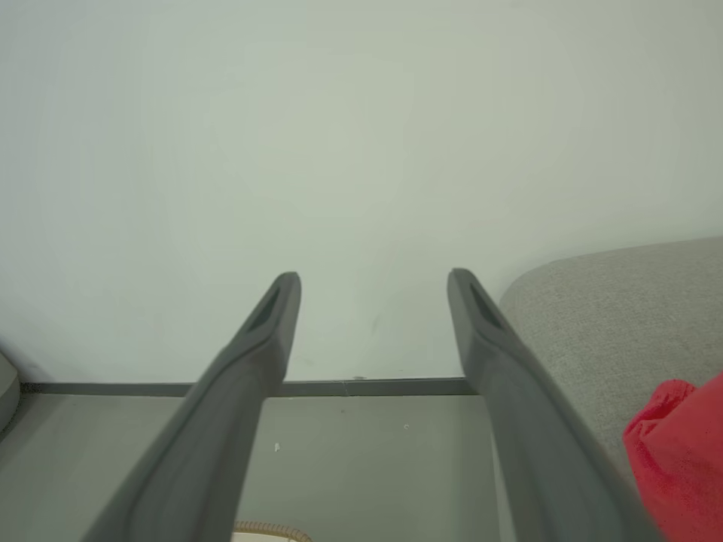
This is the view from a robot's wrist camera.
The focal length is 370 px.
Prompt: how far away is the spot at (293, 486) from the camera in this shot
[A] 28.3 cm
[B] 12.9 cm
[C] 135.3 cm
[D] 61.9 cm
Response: D

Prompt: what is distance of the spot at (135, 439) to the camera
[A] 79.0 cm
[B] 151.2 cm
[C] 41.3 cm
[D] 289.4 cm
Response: A

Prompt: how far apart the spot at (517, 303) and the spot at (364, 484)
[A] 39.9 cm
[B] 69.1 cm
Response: A

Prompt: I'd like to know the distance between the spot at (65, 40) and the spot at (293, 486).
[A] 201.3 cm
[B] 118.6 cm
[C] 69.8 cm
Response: C

